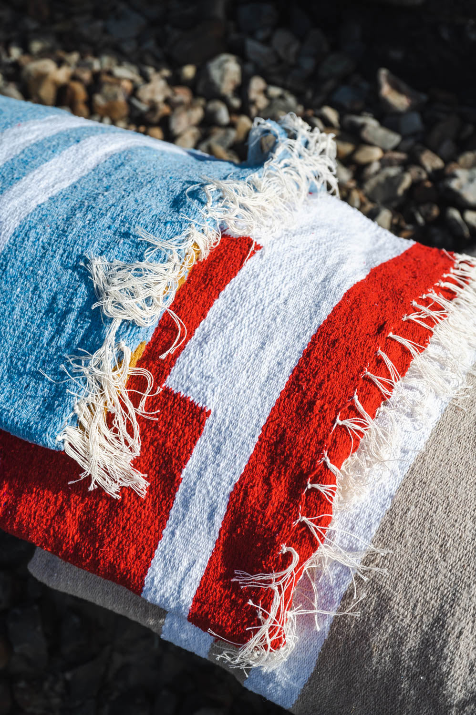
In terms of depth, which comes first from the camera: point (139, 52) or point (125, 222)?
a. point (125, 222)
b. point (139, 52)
a

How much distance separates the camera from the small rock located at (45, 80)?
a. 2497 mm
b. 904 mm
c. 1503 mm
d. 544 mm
b

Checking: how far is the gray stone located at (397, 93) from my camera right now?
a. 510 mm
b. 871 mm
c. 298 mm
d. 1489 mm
b

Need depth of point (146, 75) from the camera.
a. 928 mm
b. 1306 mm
a

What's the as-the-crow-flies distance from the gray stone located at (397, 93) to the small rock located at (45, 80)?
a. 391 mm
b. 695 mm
a

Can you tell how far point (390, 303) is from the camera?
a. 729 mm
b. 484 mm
b

